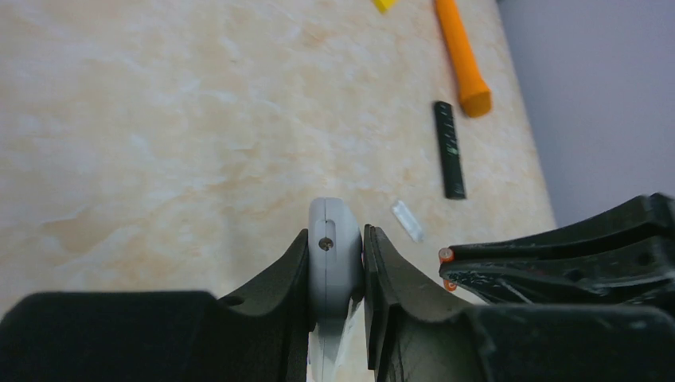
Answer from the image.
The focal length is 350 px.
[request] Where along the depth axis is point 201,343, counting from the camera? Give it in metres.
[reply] 0.032 metres
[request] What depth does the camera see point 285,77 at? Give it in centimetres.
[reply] 37.3 centimetres
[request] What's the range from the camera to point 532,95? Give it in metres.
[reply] 0.770 metres
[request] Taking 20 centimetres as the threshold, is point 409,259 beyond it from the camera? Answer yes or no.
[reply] yes
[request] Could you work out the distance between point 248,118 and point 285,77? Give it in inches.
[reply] 2.8 inches
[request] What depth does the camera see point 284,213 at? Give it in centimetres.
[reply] 33.6 centimetres
